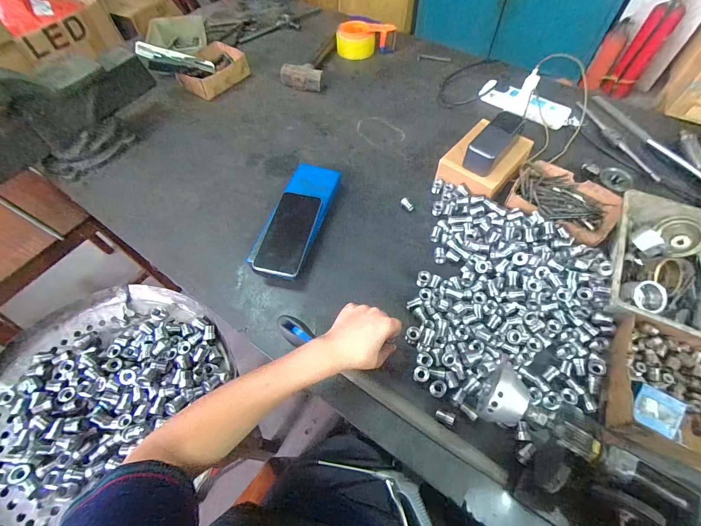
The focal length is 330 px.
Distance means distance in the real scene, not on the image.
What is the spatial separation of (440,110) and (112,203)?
75.1 centimetres

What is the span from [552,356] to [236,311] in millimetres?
486

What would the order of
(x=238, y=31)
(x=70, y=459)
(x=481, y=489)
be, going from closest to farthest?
(x=481, y=489), (x=70, y=459), (x=238, y=31)

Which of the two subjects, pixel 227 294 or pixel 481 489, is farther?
pixel 227 294

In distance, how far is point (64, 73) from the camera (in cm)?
65.3

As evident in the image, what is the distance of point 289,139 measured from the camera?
757 millimetres

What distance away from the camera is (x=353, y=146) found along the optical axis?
754 millimetres

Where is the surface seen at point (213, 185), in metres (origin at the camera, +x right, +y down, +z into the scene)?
(-0.278, -0.157, 0.668)

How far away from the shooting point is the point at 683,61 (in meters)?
1.61

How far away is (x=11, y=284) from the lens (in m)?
0.69

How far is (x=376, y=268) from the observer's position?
1.870 feet

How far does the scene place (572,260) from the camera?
52.7cm

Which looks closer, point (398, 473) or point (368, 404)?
point (368, 404)

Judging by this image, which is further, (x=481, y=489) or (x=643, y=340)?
(x=643, y=340)

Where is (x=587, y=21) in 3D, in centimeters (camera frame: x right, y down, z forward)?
(122.5, -124.9, 169.7)

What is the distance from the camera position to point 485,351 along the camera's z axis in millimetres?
479

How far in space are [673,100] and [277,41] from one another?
1.94 metres

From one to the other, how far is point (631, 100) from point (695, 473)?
7.248 feet

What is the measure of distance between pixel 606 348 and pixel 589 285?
0.317ft

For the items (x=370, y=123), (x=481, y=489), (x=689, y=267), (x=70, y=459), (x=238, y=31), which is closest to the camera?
(x=481, y=489)

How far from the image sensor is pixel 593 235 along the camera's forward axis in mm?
551

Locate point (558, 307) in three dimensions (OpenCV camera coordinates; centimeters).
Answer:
(32.2, 6.8, 50.8)

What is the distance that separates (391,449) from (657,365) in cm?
39.2
